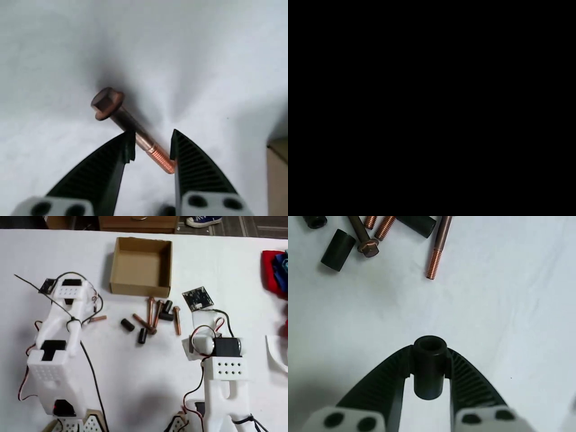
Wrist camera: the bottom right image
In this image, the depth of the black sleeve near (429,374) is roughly 12.6cm.
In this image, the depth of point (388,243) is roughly 19.8cm.
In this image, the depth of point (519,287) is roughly 21.7cm.
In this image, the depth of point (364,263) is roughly 19.8cm.
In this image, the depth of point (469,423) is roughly 7.5cm.
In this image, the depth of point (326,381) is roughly 20.6cm.
